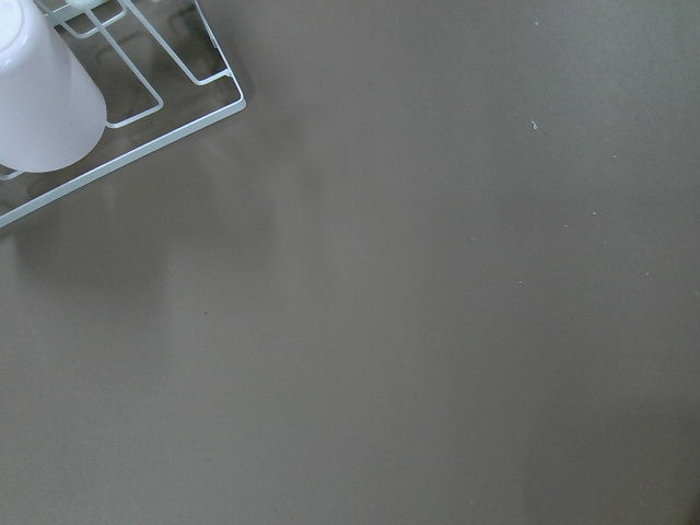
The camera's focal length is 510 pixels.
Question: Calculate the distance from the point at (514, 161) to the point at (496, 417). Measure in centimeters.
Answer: ~20.0 cm

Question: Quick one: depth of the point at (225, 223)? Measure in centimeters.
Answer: Roughly 39.2 cm.

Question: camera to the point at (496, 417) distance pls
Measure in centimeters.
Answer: Maybe 38.5 cm.

